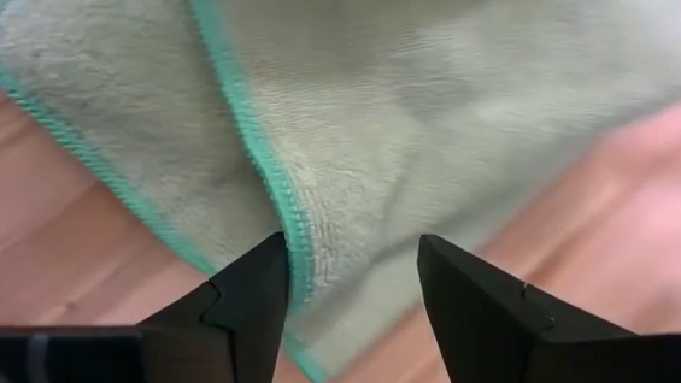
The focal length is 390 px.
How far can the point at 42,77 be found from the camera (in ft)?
0.328

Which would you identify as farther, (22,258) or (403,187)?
(403,187)

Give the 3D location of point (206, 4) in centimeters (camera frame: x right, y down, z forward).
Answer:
(-4.0, -5.6, 11.4)

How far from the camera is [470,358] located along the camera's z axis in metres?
0.078

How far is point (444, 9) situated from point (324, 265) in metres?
0.105

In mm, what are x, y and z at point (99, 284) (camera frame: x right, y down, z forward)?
(-78, 30, 123)

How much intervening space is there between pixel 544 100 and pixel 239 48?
131 mm

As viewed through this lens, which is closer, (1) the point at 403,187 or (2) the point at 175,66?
(2) the point at 175,66

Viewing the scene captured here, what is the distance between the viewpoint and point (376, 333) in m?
0.171

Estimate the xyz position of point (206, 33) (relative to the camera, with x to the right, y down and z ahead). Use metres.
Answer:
(-0.041, -0.048, 0.116)

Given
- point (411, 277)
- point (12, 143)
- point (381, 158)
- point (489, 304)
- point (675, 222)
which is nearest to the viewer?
point (489, 304)

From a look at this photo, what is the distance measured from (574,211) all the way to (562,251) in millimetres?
22

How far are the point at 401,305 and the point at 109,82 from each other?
139 millimetres

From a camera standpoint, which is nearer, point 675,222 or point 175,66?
point 175,66

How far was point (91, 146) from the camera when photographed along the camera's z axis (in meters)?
0.111

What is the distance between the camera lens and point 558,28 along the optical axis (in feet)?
0.547

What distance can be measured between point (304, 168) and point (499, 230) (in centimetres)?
10.6

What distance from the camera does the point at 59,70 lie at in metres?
0.101

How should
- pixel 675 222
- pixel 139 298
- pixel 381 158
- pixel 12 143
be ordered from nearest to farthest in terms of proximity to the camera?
pixel 12 143
pixel 139 298
pixel 381 158
pixel 675 222

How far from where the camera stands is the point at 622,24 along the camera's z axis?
178 millimetres

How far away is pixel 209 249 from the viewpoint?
132 mm

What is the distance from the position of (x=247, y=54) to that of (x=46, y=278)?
9.4 centimetres

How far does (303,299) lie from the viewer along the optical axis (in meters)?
0.139
